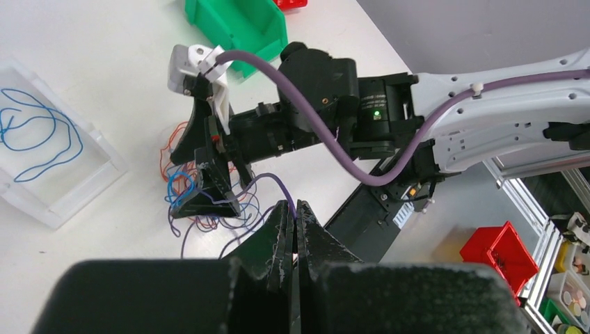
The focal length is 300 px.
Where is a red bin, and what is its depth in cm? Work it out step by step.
Position in the image: (504, 246)
Edges: (475, 232), (531, 276)
Span in pixels = √((531 - 475)² + (276 - 232)²) = 71 px
True span ≈ 16.9 cm
Depth = focal length × true span / span in pixels = 300 × 16.9 / 71 = 71.4 cm
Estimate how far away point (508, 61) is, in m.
0.67
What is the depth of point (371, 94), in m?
0.29
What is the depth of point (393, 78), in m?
0.29
